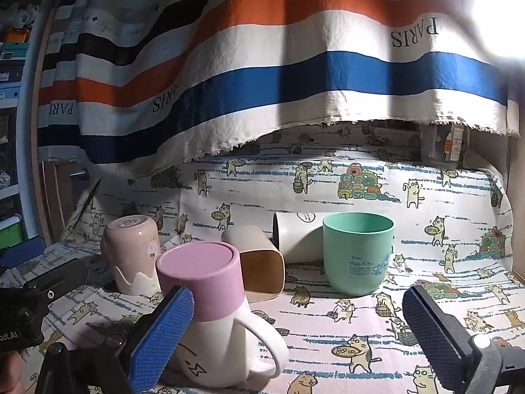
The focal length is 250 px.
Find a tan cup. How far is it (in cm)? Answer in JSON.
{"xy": [130, 247], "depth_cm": 25.9}
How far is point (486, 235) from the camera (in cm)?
38.9
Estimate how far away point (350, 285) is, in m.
0.290
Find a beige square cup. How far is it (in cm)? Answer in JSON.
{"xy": [261, 262], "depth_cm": 32.0}
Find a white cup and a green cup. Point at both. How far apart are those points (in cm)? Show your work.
White cup: pixel (295, 232), depth: about 34.6 cm
Green cup: pixel (357, 240), depth: about 26.7 cm
Offset across the image: about 6.8 cm
Depth offset = 34.6 - 26.7 = 7.9 cm
Total distance = sqrt(offset across the image^2 + depth offset^2) = sqrt(6.8^2 + 7.9^2) = 10.4 cm
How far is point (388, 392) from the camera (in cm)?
15.6
